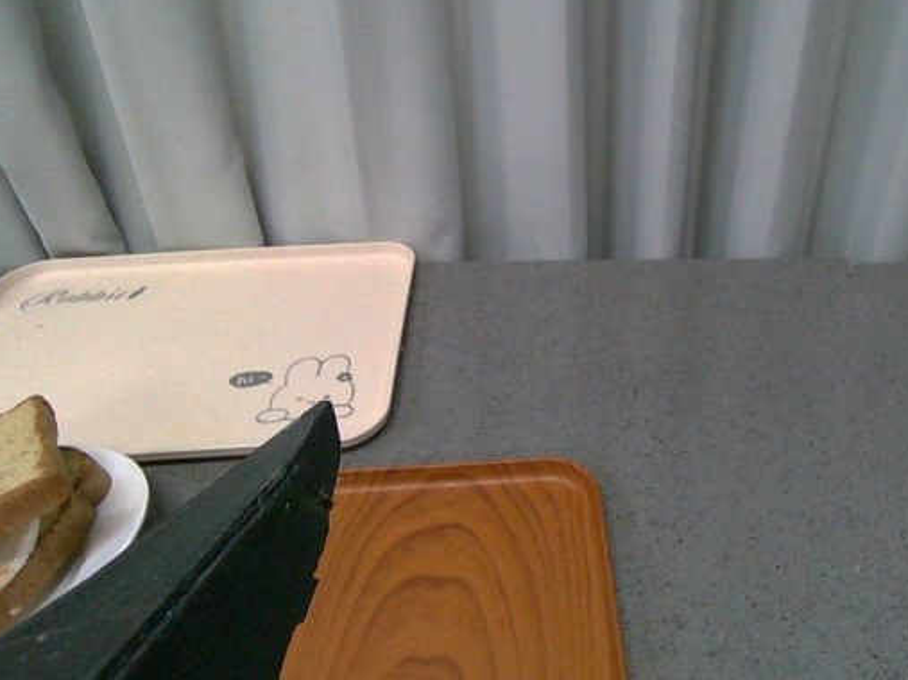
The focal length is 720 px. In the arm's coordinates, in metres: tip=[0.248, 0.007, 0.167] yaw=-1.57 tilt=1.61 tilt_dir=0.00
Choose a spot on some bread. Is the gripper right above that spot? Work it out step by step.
Bread: pixel (27, 475)
Spot straight below the gripper: below the picture
Gap right in the picture ≈ -0.288 m
Gap up in the picture ≈ 0.190 m
Picture right, in the arm's axes = (cos(yaw), sin(yaw)) = (cos(-1.57), sin(-1.57)) = (0.001, -1.000)
Picture up, in the arm's axes = (-sin(yaw), cos(yaw)) = (1.000, 0.001)
Move = gap right × picture right + gap up × picture up = -0.288 × (0.001, -1.000) + 0.190 × (1.000, 0.001) = (0.190, 0.288) m
Target = tip + move = (0.248, 0.007) + (0.190, 0.288) = (0.438, 0.295) m
Length of the move = √(0.190² + 0.288²) = 0.345 m
Lined up (within 0.02 m)? 0.345 ≥ 0.02, so no
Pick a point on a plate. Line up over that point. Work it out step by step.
Plate: pixel (119, 519)
Spot straight below the gripper: below the picture
Gap right in the picture ≈ -0.266 m
Gap up in the picture ≈ 0.207 m
Picture right, in the arm's axes = (cos(yaw), sin(yaw)) = (cos(-1.57), sin(-1.57)) = (0.001, -1.000)
Picture up, in the arm's axes = (-sin(yaw), cos(yaw)) = (1.000, 0.001)
Move = gap right × picture right + gap up × picture up = -0.266 × (0.001, -1.000) + 0.207 × (1.000, 0.001) = (0.207, 0.266) m
Target = tip + move = (0.248, 0.007) + (0.207, 0.266) = (0.455, 0.273) m
Length of the move = √(0.207² + 0.266²) = 0.337 m
Lined up already (within 0.02 m)? 0.337 ≥ 0.02, so no
